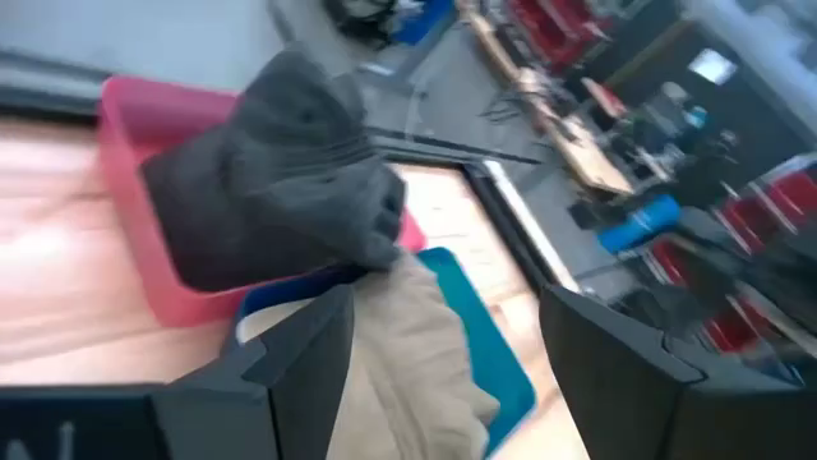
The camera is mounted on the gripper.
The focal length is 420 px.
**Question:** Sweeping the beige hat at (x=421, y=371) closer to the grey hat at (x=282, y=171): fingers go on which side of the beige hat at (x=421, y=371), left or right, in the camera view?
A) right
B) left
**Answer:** A) right

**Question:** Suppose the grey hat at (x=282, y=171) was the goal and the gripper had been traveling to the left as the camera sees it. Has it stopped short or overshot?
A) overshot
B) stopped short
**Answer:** B) stopped short

